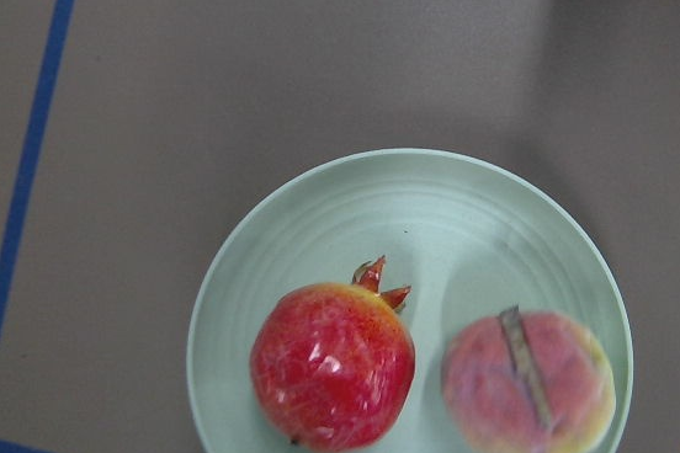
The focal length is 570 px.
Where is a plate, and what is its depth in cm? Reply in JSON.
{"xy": [482, 245], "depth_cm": 31.1}
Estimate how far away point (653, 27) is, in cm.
30.9
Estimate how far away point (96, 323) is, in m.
0.32
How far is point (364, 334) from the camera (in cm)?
25.1
